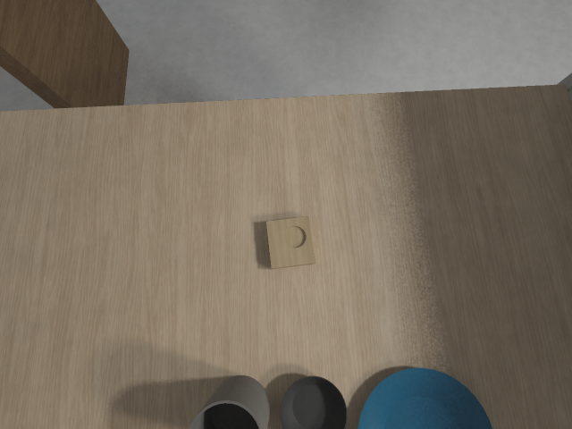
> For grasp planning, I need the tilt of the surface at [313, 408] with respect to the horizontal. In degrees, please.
Around 0°
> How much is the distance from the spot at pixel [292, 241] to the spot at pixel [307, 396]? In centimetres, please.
Around 23.2 cm
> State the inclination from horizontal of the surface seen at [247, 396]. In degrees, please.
Around 90°
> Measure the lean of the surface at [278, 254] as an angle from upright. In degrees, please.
Around 90°
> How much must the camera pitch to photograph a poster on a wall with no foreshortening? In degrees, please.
Around 76°
